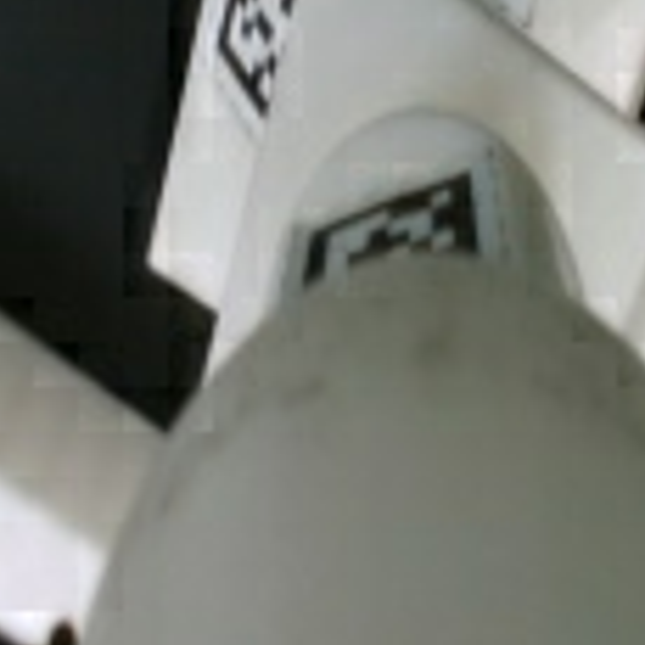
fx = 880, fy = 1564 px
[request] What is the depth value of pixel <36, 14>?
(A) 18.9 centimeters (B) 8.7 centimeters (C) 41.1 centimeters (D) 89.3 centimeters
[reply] A
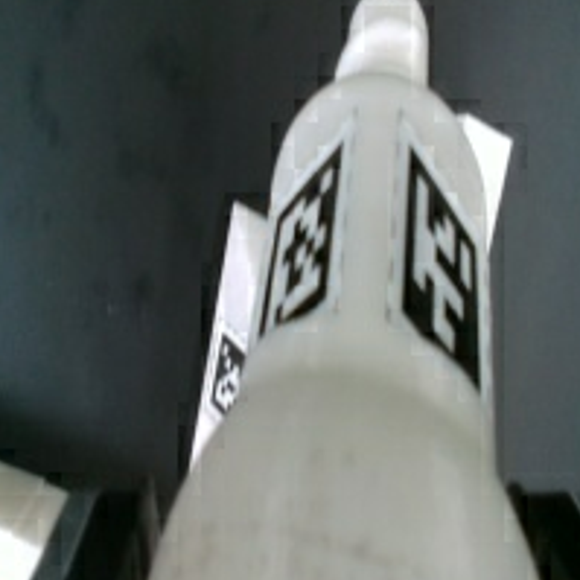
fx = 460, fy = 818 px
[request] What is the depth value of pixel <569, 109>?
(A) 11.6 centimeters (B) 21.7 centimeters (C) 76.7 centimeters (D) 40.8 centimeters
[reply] B
